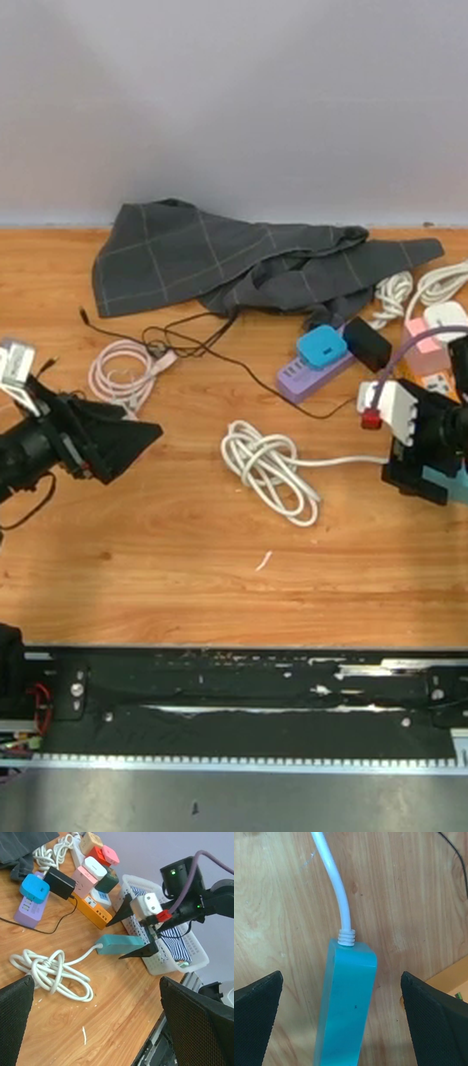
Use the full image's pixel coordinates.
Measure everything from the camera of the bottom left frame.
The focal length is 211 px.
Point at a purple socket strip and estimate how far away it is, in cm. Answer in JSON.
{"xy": [28, 910], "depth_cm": 43.2}
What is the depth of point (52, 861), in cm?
56.1
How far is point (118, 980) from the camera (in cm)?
53.7
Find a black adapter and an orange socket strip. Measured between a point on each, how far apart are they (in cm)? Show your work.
Black adapter: pixel (60, 882), depth ≈ 48.8 cm
Orange socket strip: pixel (93, 910), depth ≈ 58.0 cm
Offset in the image plane ≈ 8.8 cm
Depth offset = 58.0 - 48.8 = 9.2 cm
Total distance = sqrt(offset in the image plane^2 + depth offset^2) = sqrt(8.8^2 + 9.2^2) = 12.7 cm
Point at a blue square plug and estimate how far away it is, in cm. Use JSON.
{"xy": [34, 888], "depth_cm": 45.5}
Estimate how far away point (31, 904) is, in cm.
44.7
